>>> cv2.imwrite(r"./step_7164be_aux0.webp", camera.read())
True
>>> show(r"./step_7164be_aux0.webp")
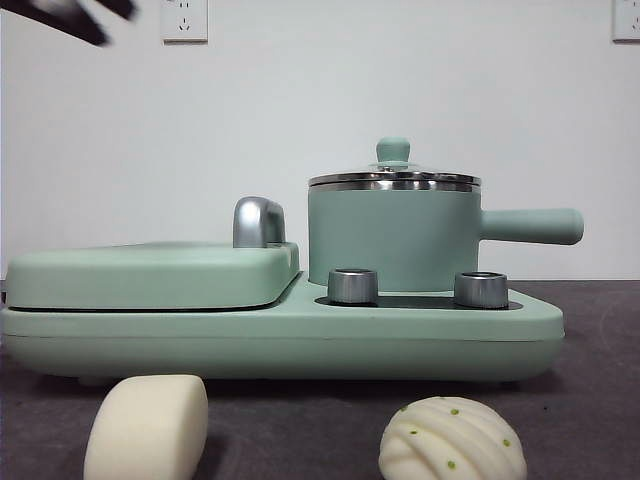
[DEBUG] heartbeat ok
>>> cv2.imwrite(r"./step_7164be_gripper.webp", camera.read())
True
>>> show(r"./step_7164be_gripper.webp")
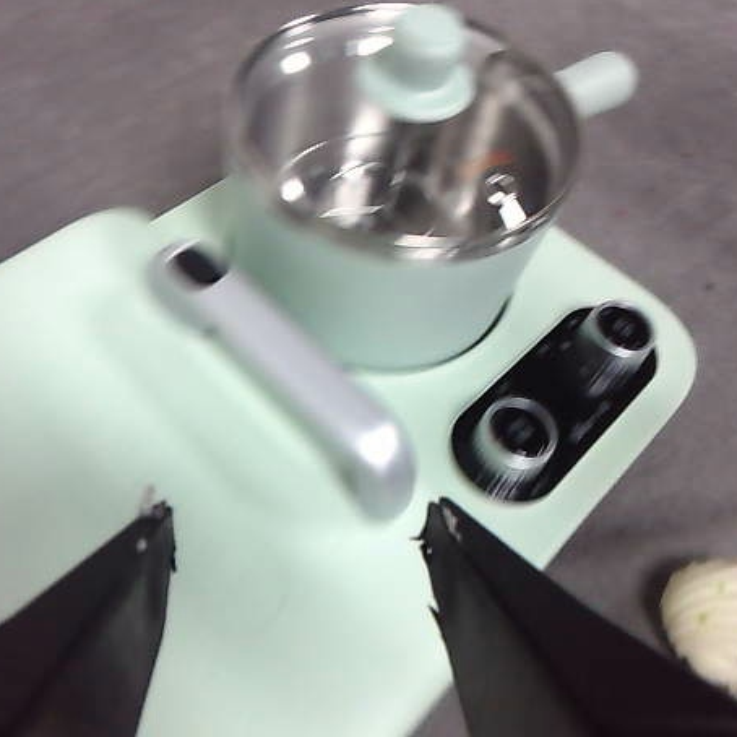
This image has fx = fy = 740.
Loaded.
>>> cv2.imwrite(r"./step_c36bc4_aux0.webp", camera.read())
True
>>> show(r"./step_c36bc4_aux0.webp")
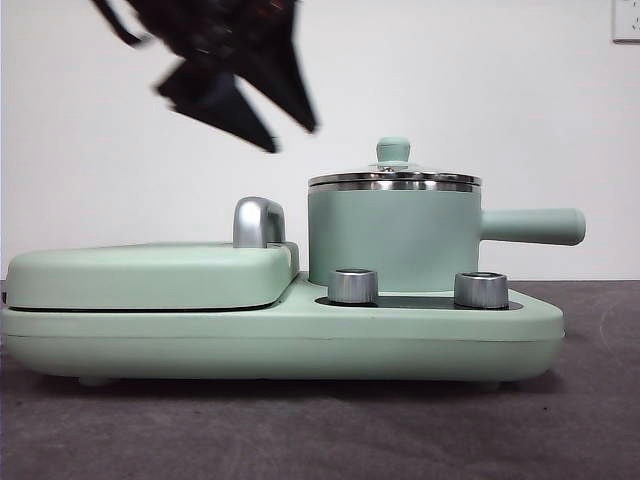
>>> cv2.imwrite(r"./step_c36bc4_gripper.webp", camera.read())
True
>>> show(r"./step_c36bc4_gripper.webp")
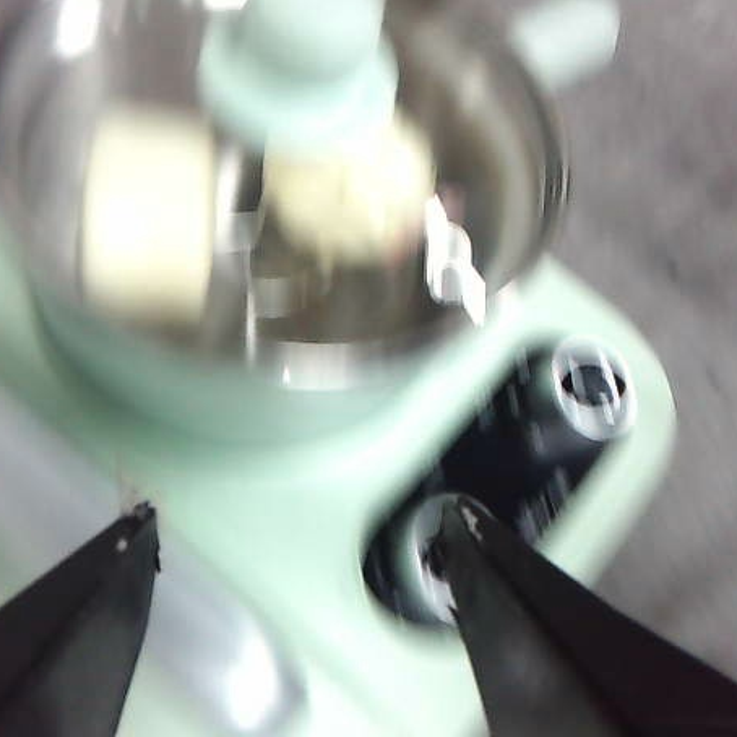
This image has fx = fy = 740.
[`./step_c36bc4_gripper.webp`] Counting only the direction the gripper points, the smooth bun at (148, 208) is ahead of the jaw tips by 4.1 inches.
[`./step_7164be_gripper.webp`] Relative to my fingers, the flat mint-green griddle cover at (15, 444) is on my left.
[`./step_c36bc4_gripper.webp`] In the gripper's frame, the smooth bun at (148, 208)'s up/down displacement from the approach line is 1.4 inches up.
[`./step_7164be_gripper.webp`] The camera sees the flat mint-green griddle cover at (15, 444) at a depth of 11.3 inches.
